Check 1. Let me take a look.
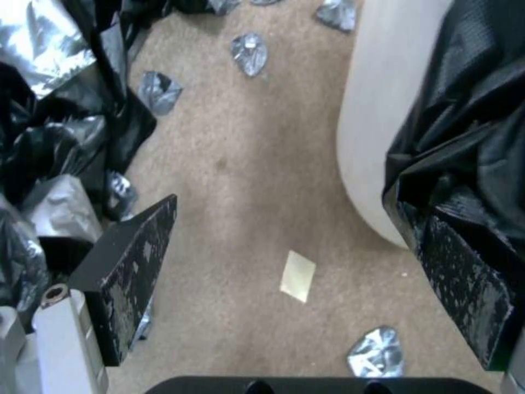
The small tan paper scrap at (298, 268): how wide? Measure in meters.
0.037 meters
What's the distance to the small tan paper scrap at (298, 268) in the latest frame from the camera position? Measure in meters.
0.342 meters
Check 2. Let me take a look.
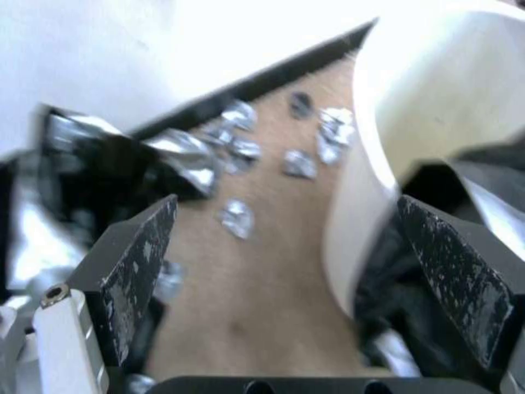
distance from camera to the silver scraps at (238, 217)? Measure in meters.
0.491 meters
